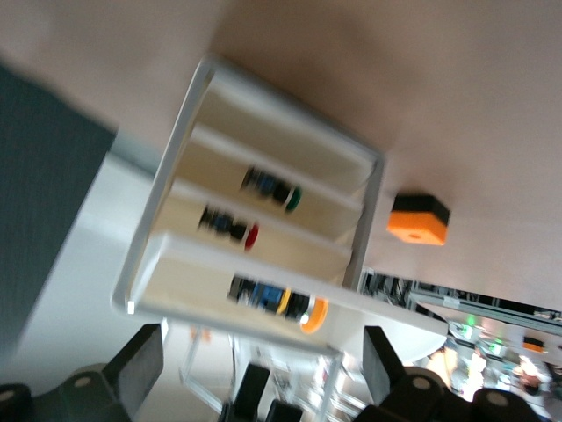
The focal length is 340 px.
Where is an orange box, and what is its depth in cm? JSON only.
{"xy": [419, 221], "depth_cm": 57.6}
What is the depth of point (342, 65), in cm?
34.2
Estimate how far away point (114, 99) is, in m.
0.601
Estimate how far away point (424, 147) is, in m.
0.437
